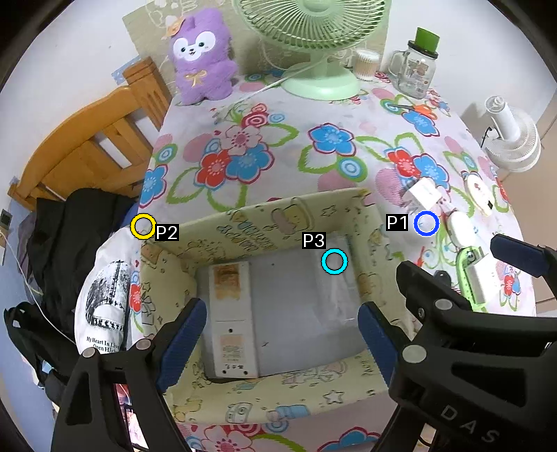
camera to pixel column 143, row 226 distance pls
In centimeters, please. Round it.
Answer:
28 cm
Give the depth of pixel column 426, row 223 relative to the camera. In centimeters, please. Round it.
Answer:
25 cm
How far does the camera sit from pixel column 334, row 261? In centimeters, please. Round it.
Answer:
19 cm
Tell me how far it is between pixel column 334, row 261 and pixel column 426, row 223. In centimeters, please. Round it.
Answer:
17 cm
